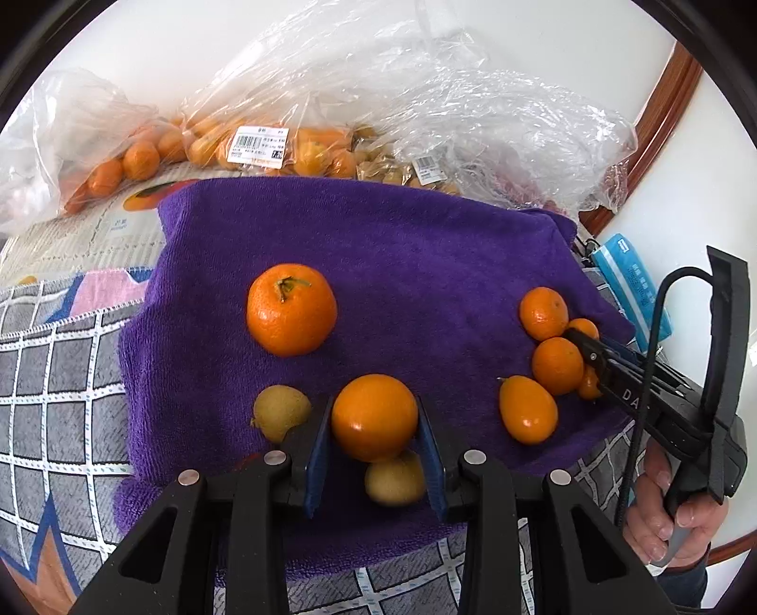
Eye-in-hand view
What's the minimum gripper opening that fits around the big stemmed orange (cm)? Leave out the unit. 4.0
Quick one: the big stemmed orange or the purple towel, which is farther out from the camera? purple towel
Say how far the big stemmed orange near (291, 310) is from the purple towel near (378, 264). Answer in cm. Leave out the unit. 8.9
